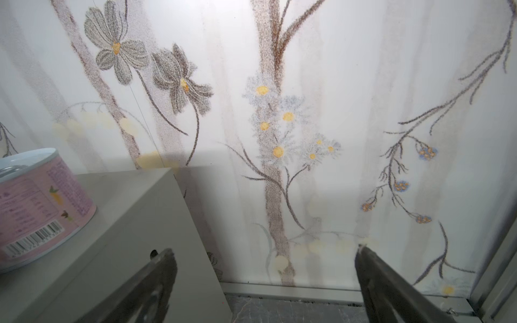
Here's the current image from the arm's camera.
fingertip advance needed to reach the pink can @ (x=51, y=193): 2 inches
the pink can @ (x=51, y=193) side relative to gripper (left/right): left
